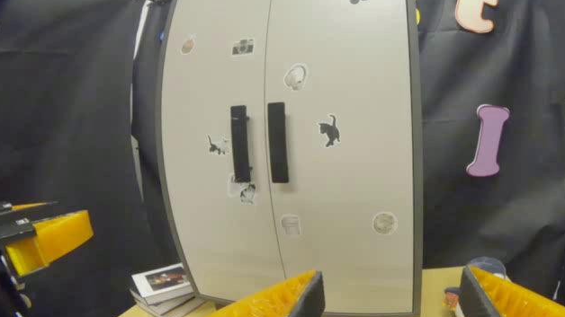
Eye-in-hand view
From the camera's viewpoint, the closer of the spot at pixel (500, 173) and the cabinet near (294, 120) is the cabinet near (294, 120).
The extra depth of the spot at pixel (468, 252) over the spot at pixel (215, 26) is 14.4 inches.
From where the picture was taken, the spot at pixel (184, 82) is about 22.2 inches away.
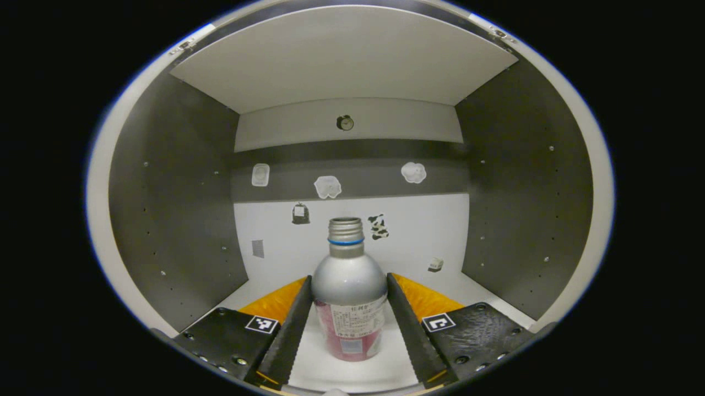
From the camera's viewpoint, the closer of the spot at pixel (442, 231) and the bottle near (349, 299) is the bottle near (349, 299).
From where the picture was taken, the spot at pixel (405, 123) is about 11.1 inches away.
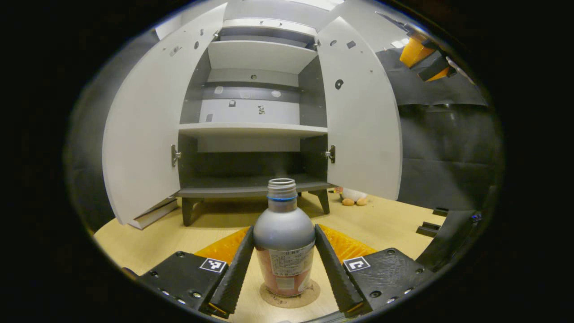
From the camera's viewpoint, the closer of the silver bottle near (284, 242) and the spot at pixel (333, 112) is the silver bottle near (284, 242).
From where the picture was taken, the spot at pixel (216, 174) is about 21.5 inches away.
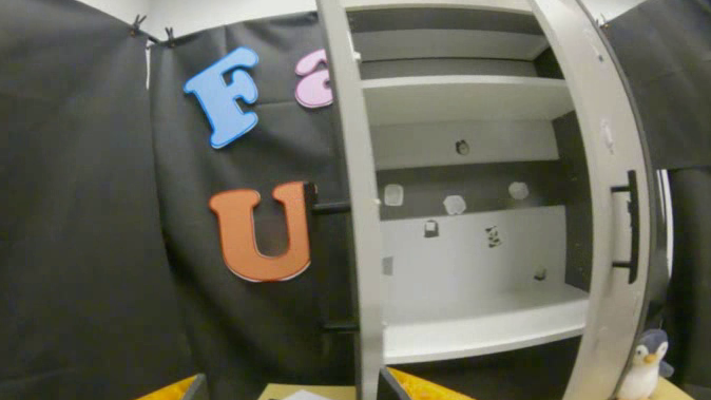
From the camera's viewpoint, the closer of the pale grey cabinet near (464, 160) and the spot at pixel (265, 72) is the pale grey cabinet near (464, 160).
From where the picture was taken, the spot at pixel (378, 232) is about 7.9 inches away.
